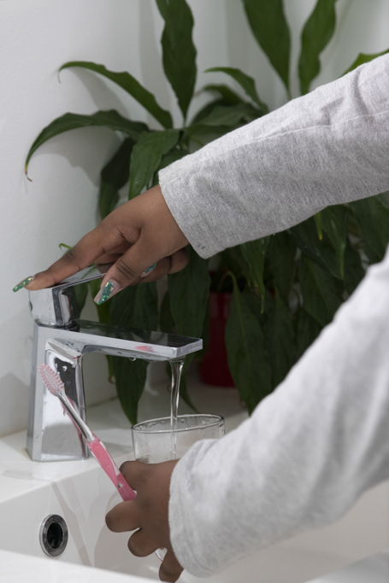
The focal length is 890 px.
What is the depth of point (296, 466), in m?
0.51
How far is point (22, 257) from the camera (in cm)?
82.8
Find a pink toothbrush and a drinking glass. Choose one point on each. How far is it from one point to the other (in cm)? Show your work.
Pink toothbrush: pixel (87, 434), depth ~ 71.8 cm
Drinking glass: pixel (173, 439), depth ~ 69.8 cm
Difference across the image ~ 7.0 cm
Depth difference = 71.8 - 69.8 = 2.0 cm
Straight-line distance = sqrt(difference across the image**2 + depth difference**2) = sqrt(7.0**2 + 2.0**2) = 7.3 cm
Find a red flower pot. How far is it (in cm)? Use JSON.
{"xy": [216, 343], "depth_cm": 97.3}
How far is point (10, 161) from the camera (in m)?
0.81
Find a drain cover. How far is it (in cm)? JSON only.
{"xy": [53, 535], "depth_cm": 74.8}
